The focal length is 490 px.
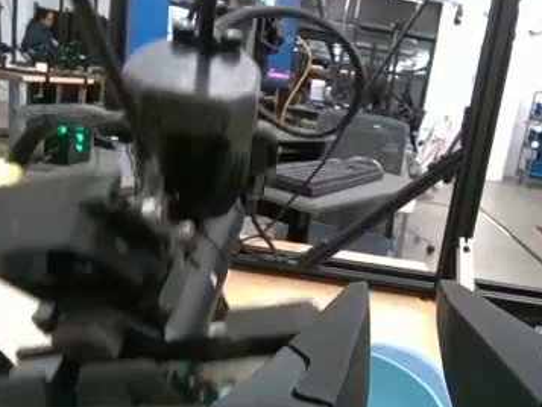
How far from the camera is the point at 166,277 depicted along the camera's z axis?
0.22m

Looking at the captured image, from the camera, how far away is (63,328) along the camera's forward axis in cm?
20.6

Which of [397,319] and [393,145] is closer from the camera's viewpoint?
[397,319]

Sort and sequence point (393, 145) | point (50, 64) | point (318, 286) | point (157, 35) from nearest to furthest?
point (318, 286)
point (157, 35)
point (393, 145)
point (50, 64)

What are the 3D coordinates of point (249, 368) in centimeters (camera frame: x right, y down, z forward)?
(-0.8, 6.7, 20.2)

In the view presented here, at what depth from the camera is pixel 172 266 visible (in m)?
0.22

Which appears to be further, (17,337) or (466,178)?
(466,178)

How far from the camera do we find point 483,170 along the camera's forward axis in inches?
28.02

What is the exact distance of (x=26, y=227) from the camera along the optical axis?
0.611 feet

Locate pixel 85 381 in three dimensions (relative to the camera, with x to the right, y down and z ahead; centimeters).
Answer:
(-6.7, 6.6, 19.3)

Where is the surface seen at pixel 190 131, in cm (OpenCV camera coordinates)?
(-3.5, -3.2, 22.8)

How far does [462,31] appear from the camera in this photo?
5.02 metres

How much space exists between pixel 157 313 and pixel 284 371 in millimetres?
153

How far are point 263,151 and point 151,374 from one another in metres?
0.15

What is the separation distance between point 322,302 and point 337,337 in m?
0.62

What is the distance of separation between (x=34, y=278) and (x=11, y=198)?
0.03 metres

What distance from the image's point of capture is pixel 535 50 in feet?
17.92

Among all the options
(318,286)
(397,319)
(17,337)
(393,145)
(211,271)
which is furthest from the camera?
(393,145)

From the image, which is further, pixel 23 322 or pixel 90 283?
pixel 23 322

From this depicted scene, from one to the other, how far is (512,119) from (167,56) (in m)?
6.29

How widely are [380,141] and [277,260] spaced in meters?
1.93

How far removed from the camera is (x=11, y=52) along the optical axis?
5.36 m

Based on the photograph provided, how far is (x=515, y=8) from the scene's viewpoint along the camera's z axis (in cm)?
64.8
